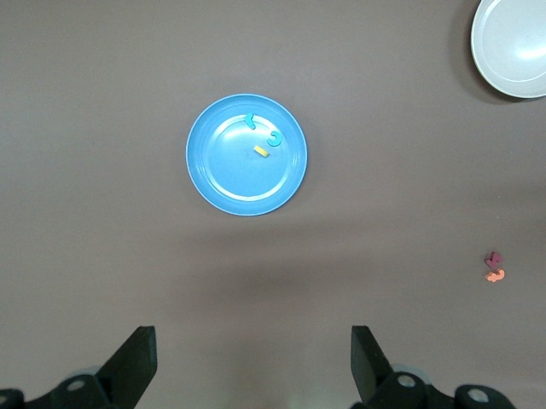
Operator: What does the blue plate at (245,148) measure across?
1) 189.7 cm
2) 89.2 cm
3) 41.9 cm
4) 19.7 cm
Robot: 4
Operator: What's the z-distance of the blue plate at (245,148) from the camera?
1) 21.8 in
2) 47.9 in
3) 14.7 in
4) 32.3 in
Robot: 1
